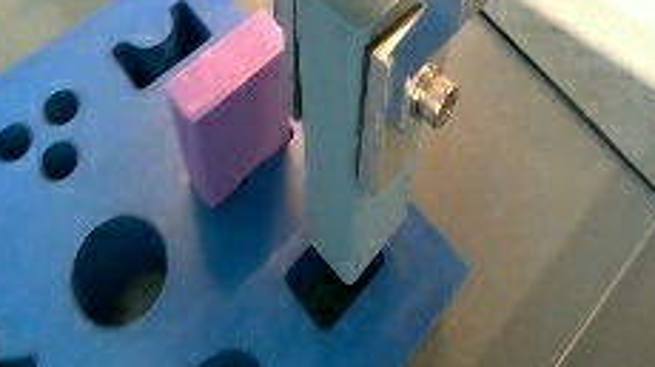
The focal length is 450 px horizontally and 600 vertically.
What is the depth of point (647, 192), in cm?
29.9
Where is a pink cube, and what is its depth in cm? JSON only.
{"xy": [229, 112], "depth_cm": 18.6}
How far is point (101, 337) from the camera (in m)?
0.191
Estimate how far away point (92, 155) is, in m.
0.225
